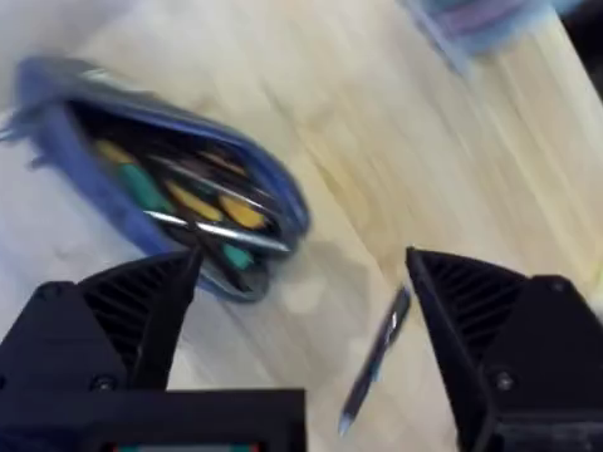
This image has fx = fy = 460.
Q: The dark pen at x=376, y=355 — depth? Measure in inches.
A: Roughly 16.8 in.
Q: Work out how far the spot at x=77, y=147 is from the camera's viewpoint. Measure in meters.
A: I'd estimate 0.288 m.
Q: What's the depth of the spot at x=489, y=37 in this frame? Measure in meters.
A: Roughly 0.383 m from the viewpoint.
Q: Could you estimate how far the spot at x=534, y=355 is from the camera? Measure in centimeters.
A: 11.8 cm from the camera.
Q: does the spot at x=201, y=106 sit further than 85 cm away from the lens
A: no
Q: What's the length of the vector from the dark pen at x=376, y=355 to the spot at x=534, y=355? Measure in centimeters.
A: Best guess: 32.1 cm.
